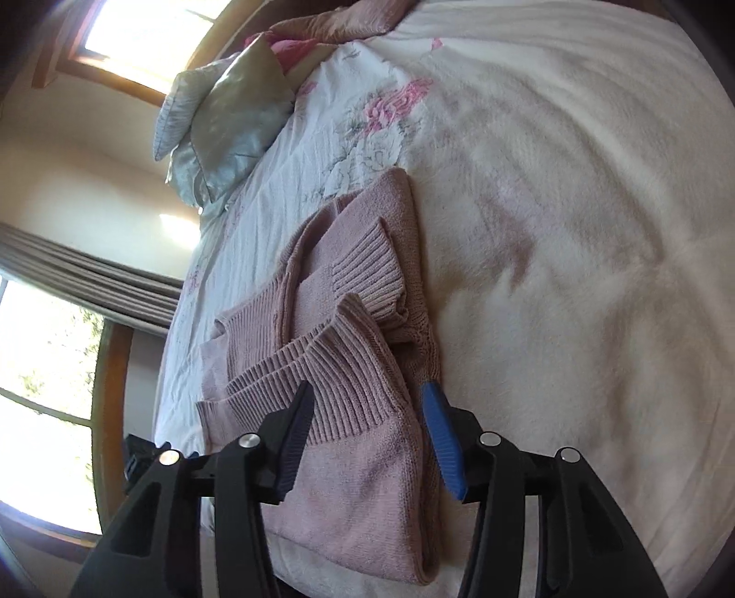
Need the farther of the surface at x=160, y=222 and the surface at x=421, y=336 from the camera. Answer in JSON. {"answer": "surface at x=160, y=222"}
So which is further, the surface at x=422, y=272 or the surface at x=127, y=351? Answer in JSON. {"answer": "surface at x=127, y=351"}
What distance is the surface at x=187, y=448 from the camera at in metres? Answer in JSON. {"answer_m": 0.526}
How far back from the lens is the surface at x=512, y=162 in metres? Answer in JSON. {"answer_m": 0.179}
Tell me the distance from the viewpoint to the surface at x=202, y=490. [metres] Answer in JSON. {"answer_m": 0.061}
